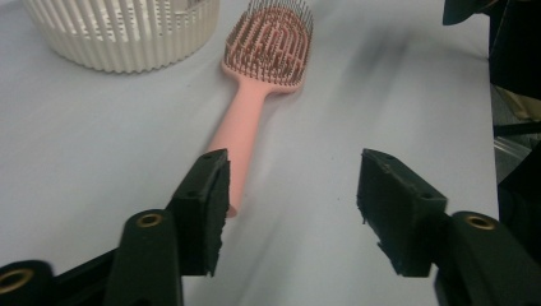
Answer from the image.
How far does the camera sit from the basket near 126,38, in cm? around 18.9 centimetres
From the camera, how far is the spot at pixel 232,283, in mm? around 150 millimetres
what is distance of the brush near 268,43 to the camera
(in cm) around 25.5 centimetres
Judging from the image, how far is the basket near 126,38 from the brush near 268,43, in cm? around 11.9 centimetres
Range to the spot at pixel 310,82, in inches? around 10.1 inches
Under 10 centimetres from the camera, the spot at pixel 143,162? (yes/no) no
